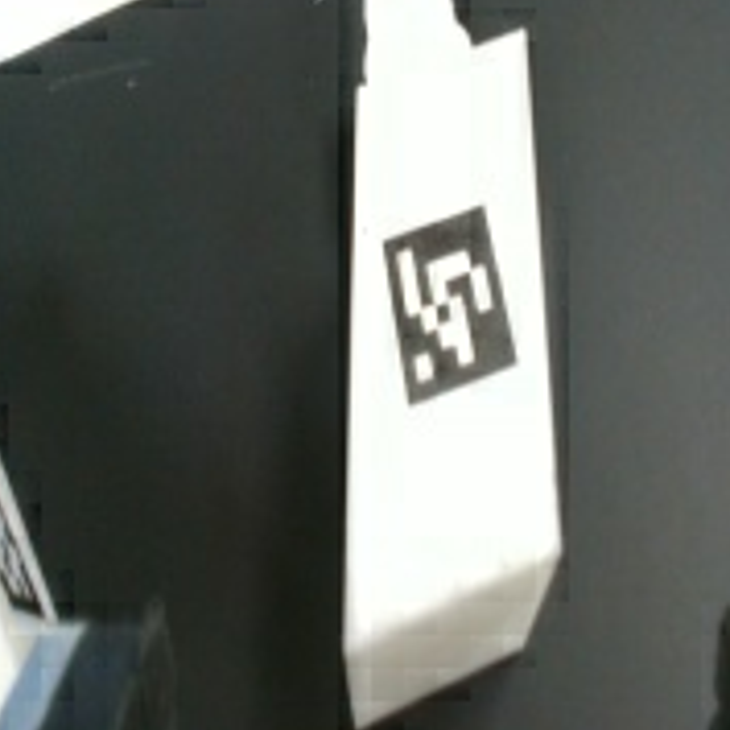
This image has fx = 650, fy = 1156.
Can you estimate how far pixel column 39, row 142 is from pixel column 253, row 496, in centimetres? 8.0 cm.
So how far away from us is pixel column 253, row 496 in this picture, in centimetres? 14.4 cm.
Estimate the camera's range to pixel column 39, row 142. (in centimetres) 17.1 cm.
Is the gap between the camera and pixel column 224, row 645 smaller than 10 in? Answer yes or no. Yes.
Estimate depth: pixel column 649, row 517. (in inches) 5.5 in.
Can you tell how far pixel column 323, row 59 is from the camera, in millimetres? 174 mm.
